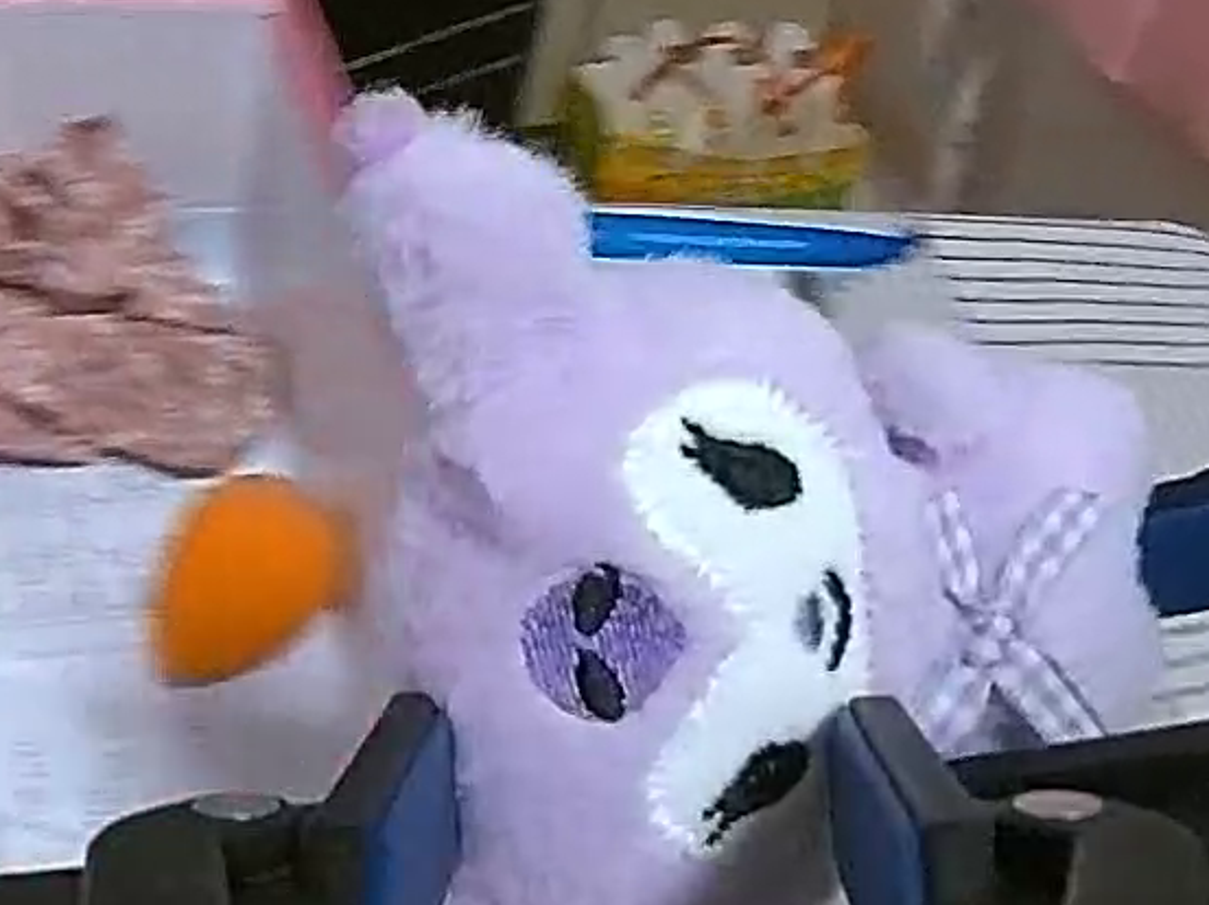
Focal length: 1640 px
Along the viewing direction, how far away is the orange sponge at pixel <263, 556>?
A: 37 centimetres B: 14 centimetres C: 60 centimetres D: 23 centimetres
A
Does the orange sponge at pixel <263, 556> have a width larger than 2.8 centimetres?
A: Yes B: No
A
